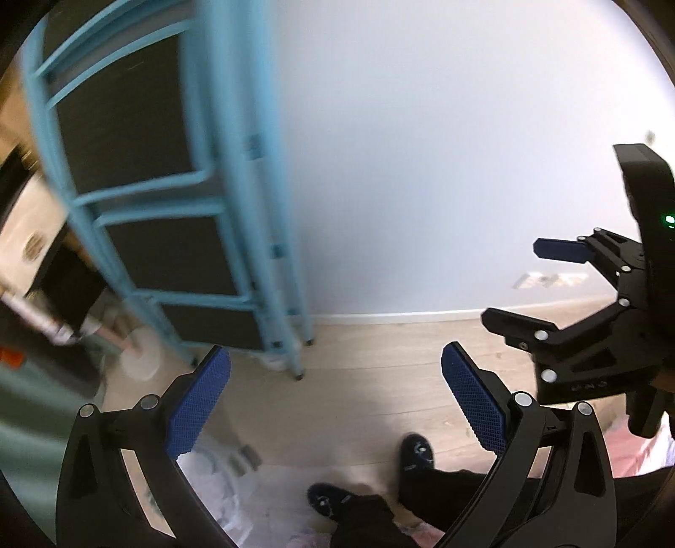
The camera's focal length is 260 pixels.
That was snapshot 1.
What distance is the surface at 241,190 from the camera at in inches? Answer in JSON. {"result_in": 11.6}
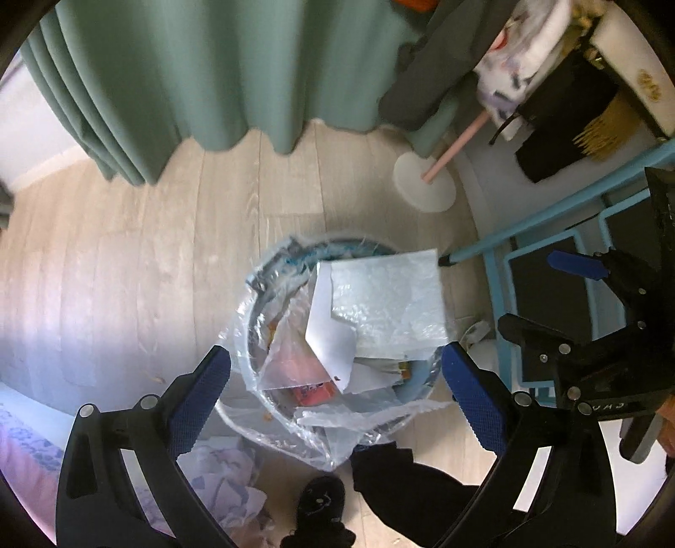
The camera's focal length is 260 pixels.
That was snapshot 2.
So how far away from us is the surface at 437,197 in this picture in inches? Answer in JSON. {"result_in": 27.7}
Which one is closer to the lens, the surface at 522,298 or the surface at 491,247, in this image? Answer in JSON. {"result": "surface at 522,298"}
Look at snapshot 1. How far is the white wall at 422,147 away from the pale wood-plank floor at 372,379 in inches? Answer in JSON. {"result_in": 27.8}
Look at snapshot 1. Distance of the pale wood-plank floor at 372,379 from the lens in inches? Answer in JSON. {"result_in": 32.1}
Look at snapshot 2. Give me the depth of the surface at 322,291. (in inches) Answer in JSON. {"result_in": 11.5}
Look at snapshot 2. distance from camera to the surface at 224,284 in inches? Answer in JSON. {"result_in": 21.1}
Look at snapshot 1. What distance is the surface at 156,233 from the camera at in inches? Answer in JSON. {"result_in": 13.4}
